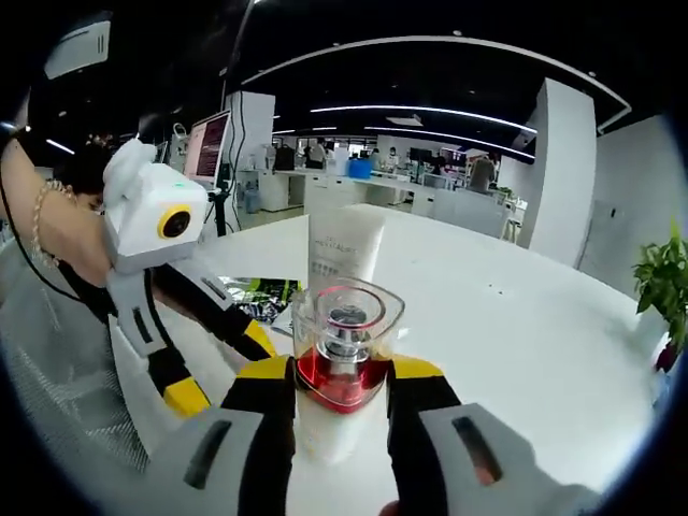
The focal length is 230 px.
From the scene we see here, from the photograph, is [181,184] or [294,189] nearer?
[181,184]

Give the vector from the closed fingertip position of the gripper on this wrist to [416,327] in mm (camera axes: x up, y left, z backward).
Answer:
(-50, -100, -187)

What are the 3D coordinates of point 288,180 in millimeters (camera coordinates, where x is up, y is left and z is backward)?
(1326, 925, -3673)

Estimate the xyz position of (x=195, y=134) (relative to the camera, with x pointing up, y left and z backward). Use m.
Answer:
(0.449, 0.541, -0.612)

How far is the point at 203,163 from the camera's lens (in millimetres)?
569

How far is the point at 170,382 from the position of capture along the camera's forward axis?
87 millimetres

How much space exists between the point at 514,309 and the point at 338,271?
41.9cm

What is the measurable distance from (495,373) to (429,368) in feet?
0.767

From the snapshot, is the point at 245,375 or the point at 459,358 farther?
the point at 459,358

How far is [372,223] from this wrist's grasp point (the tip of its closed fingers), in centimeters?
7.8

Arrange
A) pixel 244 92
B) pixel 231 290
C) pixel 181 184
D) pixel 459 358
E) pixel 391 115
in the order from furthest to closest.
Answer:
pixel 391 115 > pixel 244 92 > pixel 231 290 > pixel 459 358 > pixel 181 184

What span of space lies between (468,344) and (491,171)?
4.083m

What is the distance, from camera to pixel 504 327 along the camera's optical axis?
0.306 metres

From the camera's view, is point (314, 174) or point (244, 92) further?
point (244, 92)

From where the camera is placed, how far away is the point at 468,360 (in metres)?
0.248

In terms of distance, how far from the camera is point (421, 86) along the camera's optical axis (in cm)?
292.8

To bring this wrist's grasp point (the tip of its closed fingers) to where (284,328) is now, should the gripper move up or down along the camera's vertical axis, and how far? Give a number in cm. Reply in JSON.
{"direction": "down", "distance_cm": 4.2}

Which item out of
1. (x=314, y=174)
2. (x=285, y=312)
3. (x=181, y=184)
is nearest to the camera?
(x=181, y=184)

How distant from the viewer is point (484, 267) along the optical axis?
53.9cm

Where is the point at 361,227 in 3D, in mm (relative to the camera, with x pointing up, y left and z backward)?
(19, -12, -142)

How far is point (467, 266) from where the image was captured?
53.8 centimetres

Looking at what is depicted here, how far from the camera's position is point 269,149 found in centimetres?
340.1

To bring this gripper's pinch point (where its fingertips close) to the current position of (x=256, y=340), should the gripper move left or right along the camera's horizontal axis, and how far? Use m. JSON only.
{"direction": "left", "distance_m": 0.081}

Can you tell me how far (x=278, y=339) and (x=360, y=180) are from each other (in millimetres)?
2643

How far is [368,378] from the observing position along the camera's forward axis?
0.283ft

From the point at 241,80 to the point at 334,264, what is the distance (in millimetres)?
4853

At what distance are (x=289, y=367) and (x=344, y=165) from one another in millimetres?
3049
